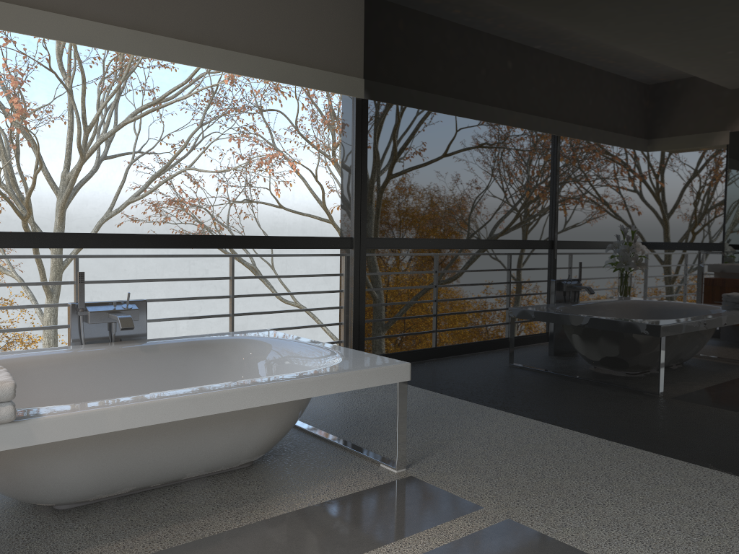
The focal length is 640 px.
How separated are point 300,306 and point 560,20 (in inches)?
684

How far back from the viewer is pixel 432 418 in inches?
151

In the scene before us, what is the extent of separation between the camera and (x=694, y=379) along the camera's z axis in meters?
3.11

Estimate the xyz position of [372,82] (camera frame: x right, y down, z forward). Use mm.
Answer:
(20, -1465, 4984)

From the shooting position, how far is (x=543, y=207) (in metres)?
3.77

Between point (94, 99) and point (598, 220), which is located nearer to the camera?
point (598, 220)

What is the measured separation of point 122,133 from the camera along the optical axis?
5630 millimetres

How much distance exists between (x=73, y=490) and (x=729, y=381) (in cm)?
286

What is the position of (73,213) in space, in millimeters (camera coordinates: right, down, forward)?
(-2452, -471, 5309)

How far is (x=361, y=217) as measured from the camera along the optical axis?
201 inches

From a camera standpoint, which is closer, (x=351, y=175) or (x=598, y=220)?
(x=598, y=220)

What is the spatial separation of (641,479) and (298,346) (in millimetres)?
1788

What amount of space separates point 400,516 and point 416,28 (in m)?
3.42

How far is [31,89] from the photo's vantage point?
523 centimetres

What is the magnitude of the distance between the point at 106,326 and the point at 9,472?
1.24 m

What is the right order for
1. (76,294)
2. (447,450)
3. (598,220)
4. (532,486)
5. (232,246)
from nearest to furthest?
1. (532,486)
2. (447,450)
3. (598,220)
4. (232,246)
5. (76,294)

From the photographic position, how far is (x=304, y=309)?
8.64 m

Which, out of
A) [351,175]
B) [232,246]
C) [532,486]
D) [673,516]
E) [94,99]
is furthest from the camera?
[351,175]

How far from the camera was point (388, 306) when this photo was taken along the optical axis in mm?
4881

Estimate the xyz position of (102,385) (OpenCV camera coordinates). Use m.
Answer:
(-1.32, 0.57, 3.16)

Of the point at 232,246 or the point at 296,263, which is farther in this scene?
the point at 296,263

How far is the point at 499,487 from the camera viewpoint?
2.79 metres

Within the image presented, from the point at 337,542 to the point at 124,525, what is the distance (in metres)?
0.80
